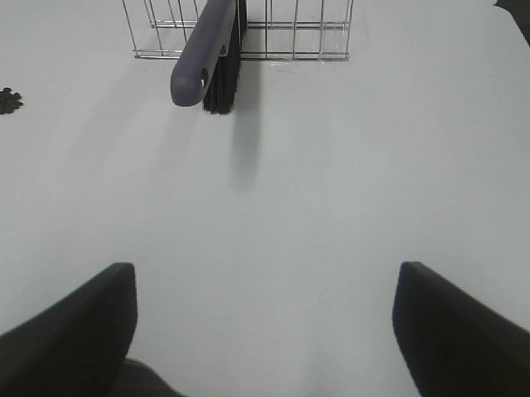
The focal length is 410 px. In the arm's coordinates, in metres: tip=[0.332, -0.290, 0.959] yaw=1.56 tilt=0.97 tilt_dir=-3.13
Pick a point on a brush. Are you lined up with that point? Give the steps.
Brush: pixel (207, 50)
Spot straight below the gripper: below the picture
Gap right in the picture ~ -0.050 m
Gap up in the picture ~ 0.266 m
Picture right, in the arm's axes = (cos(yaw), sin(yaw)) = (cos(1.56), sin(1.56)) = (0.011, 1.000)
Picture up, in the arm's axes = (-sin(yaw), cos(yaw)) = (-1.000, 0.011)
Move = gap right * picture right + gap up * picture up = -0.050 * (0.011, 1.000) + 0.266 * (-1.000, 0.011) = (-0.267, -0.047) m
New position = tip + move = (0.332, -0.290) + (-0.267, -0.047) = (0.065, -0.337) m
Length of the move = sqrt((-0.267)**2 + (-0.047)**2) = 0.271 m
Lined up (within 0.02 m)? 0.271 >= 0.02, so no
